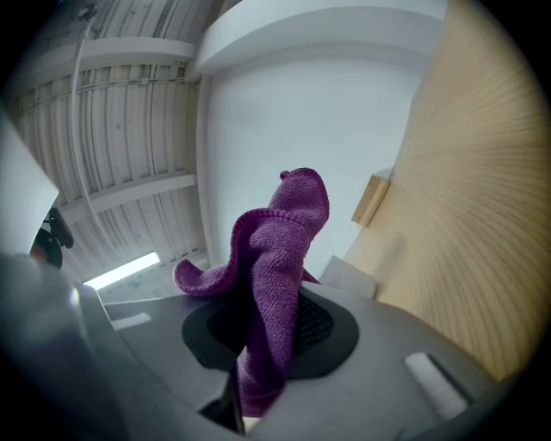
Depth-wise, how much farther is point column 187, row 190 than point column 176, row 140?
0.45 meters
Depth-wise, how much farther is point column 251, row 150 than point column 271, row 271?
0.86 meters
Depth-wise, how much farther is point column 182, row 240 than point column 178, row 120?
0.86 meters
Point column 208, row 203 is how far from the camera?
1.70 meters
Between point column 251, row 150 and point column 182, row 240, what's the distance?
2.05 meters
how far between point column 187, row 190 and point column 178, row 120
0.99 meters
